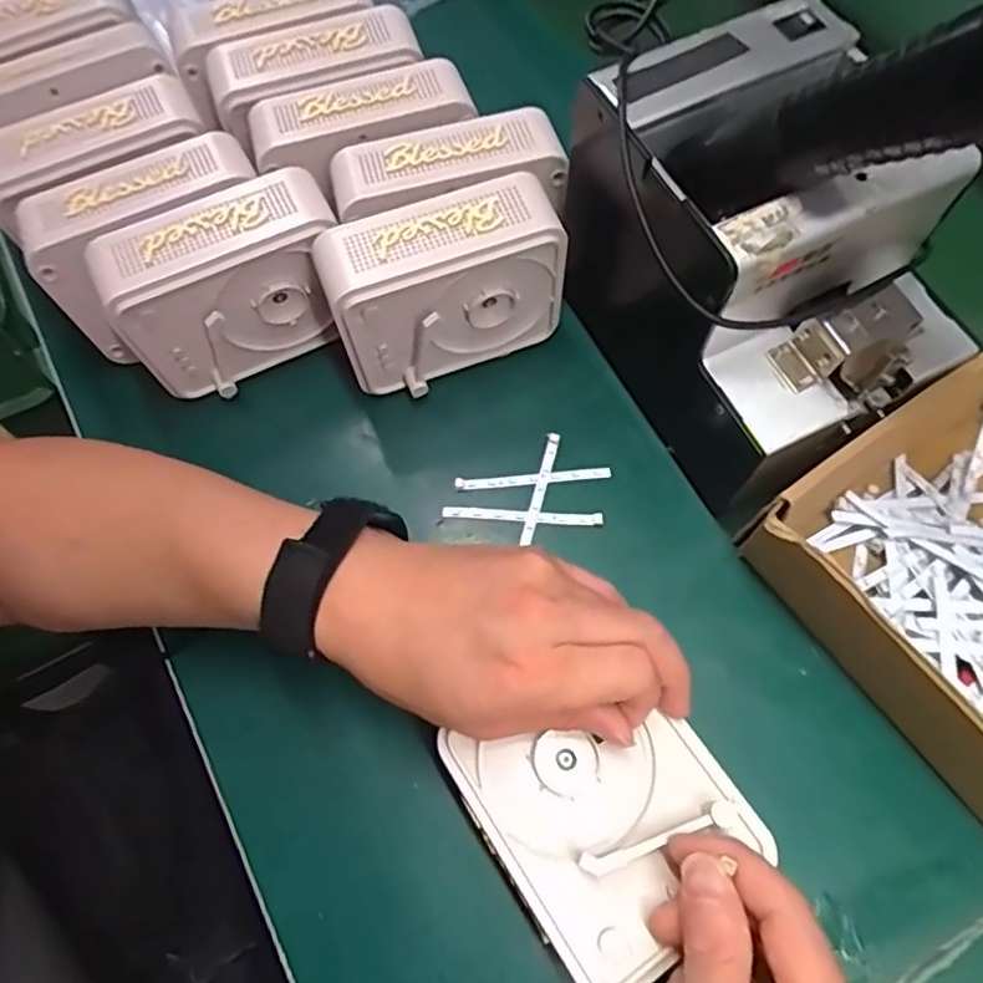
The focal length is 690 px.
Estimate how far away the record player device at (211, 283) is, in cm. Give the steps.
Endpoints: (105, 312), (336, 223)
True span ≈ 14.0 cm
Span in pixels = √((336 − 105)² + (312 − 223)²) = 248 px
Distance from the camera = focal length × true span / span in pixels = 690 × 14.0 / 248 = 39.0 cm
